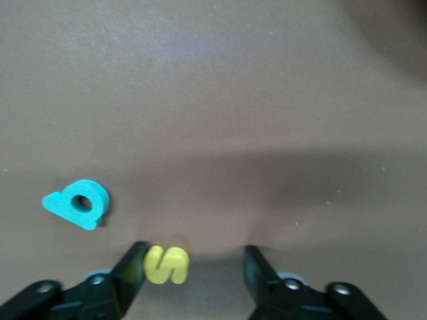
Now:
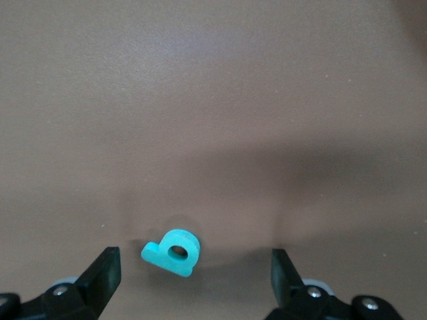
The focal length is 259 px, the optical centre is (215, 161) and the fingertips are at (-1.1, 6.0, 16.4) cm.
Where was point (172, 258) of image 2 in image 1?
[75, 209]
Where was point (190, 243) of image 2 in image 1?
[95, 194]
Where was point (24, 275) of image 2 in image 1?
out of view
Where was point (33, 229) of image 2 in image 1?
out of view
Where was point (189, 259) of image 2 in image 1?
[94, 212]
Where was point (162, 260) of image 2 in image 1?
[64, 209]
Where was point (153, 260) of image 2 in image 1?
[54, 208]
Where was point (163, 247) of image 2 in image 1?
[67, 195]
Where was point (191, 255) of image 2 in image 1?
[95, 207]
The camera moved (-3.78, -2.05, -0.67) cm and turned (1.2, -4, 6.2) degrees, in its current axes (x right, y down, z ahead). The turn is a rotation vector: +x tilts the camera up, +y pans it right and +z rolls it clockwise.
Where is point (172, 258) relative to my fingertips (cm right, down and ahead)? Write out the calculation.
Match in image 1: (75, 209)
Lens distortion: small
Corrected for the turn = (75, 209) rotated by (-1.2, 4, -6.2) degrees = (103, 226)
Disparity in x = 103 - 172 = -69 px
Pixels from centre = 103 - 215 = -112 px
Depth = (focal length * move right - pixels from centre * move ahead) / disparity = (259 * (-3.78) - (-112) * (-0.67)) / (-69) = (-979.02 - 75.04) / (-69) = -1054.06 / (-69) = 15.3 cm
Right of the camera = (x - centre x) * depth / focal length = (172 - 215) * 15.3 / 259 = -2.5 cm
Down from the camera = (y - centre y) * depth / focal length = (258 - 161) * 15.3 / 259 = 5.7 cm
Offset = (right, down, depth) - fingertips = (-2.5, 5.7, 15.3) - (-1.1, 6.0, 16.4) = (-1.4, -0.3, -1.1) cm
Would closing now pinch that exact spot? yes
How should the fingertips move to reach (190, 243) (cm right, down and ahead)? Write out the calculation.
Match in image 1: (95, 194)
Lens distortion: small
Corrected for the turn = (95, 194) rotated by (-1.2, 4, -6.2) degrees = (120, 210)
Disparity in x = 120 - 190 = -70 px
Pixels from centre = 120 - 215 = -95 px
Depth = (focal length * move right - pixels from centre * move ahead) / disparity = (259 * (-3.78) - (-95) * (-0.67)) / (-70) = (-979.02 - 63.65) / (-70) = -1042.67 / (-70) = 14.9 cm
Right of the camera = (x - centre x) * depth / focal length = (190 - 215) * 14.9 / 259 = -1.4 cm
Down from the camera = (y - centre y) * depth / focal length = (243 - 161) * 14.9 / 259 = 4.7 cm
Offset = (right, down, depth) - fingertips = (-1.4, 4.7, 14.9) - (-1.1, 6.0, 16.4) = (-0.3, -1.3, -1.5) cm
Would closing now pinch that exact spot? maybe
